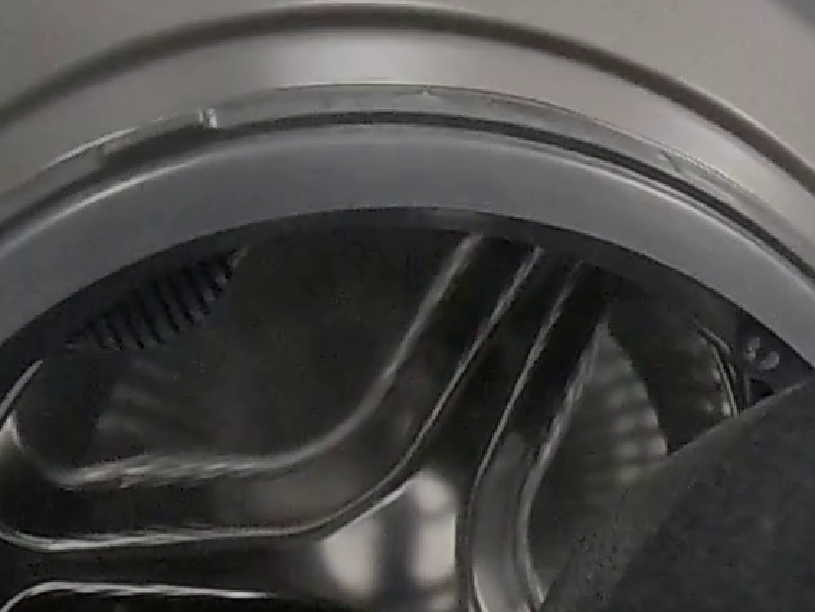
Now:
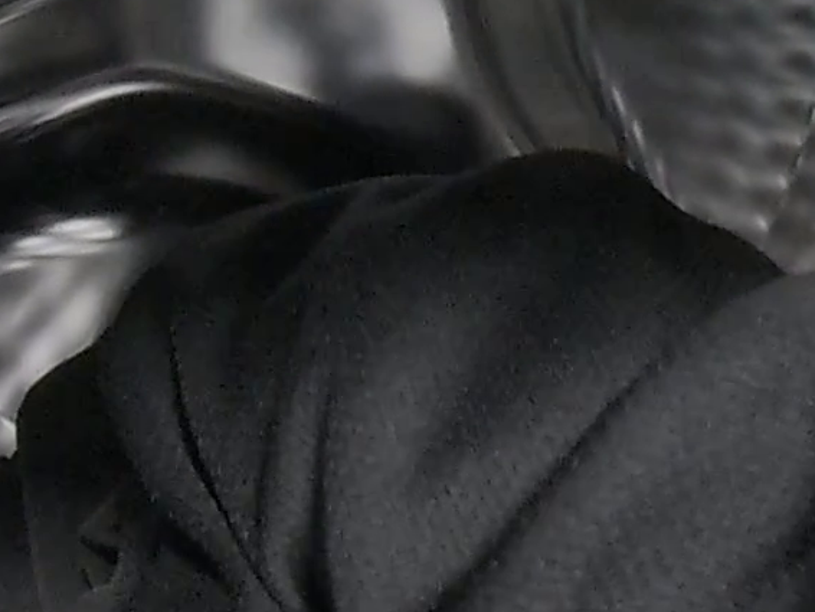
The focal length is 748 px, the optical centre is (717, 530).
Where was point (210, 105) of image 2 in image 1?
[334, 610]
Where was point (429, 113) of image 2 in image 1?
out of view
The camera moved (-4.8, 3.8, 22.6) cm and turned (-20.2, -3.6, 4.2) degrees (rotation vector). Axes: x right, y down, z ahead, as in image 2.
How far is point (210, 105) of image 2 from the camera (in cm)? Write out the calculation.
Same point in image 1: (334, 610)
Lens distortion: too large to triangulate
Estimated depth ~ 16.5 cm
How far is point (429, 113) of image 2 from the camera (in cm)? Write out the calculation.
Same point in image 1: out of view, so can't triangulate
Estimated depth ~ 19.1 cm
